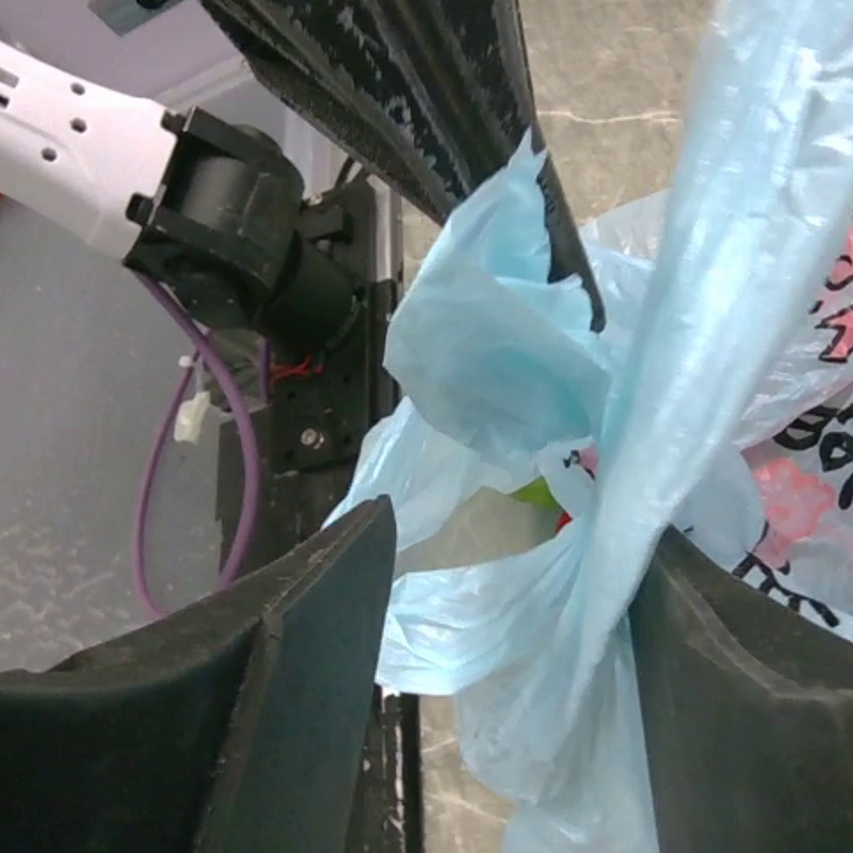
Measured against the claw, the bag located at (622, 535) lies right.
